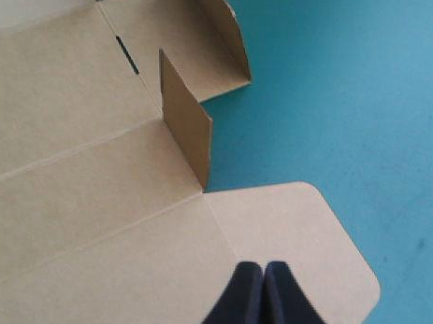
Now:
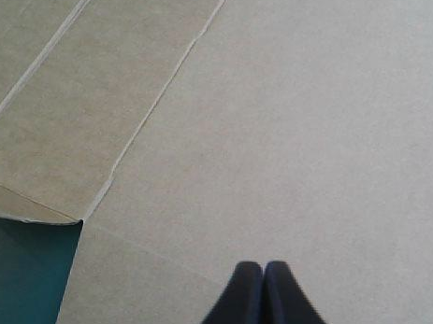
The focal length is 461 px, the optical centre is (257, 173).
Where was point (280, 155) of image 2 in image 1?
out of view
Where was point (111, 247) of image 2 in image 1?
out of view
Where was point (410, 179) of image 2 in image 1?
out of view
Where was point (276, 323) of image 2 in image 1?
on the gripper
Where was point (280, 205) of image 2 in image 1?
out of view
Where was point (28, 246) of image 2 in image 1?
out of view
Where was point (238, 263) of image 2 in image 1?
on the gripper
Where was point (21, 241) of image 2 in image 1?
out of view
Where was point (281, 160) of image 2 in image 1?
out of view
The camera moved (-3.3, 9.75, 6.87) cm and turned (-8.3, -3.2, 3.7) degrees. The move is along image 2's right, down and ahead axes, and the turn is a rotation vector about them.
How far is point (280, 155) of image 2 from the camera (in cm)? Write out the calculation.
Match in image 1: out of view, so can't triangulate
Depth ≈ 30.4 cm
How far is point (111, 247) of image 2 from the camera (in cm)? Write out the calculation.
Match in image 1: out of view, so can't triangulate
Depth ≈ 28.3 cm
